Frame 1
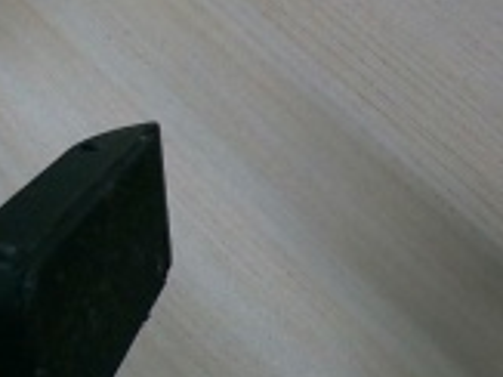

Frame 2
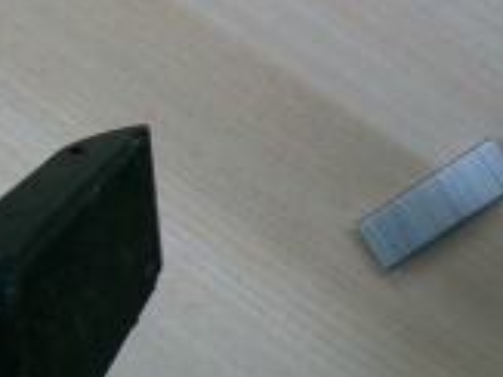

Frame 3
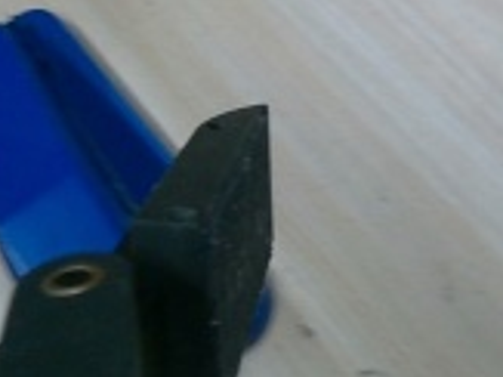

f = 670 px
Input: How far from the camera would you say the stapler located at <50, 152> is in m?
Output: Maybe 0.213 m.
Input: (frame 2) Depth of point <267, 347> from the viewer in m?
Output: I'd estimate 0.158 m.
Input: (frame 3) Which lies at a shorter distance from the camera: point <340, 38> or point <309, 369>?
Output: The nearer one is point <309, 369>.
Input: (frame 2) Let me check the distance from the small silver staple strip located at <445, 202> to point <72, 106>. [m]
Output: I get 0.094 m.
